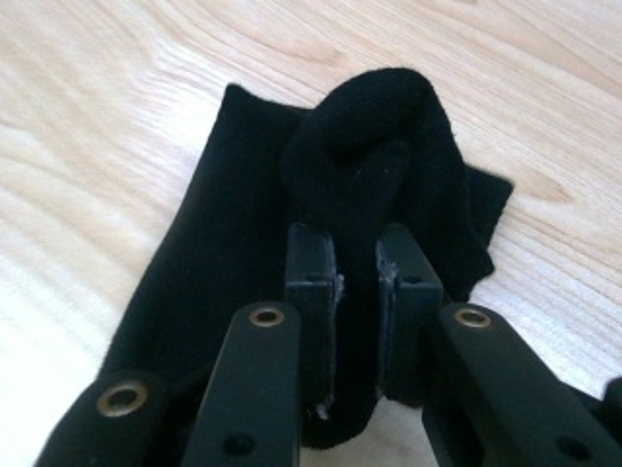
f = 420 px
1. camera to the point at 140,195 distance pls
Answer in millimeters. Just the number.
132
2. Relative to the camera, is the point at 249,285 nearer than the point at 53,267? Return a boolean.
True
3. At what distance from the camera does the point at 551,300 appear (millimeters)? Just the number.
125
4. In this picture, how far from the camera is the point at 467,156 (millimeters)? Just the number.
143
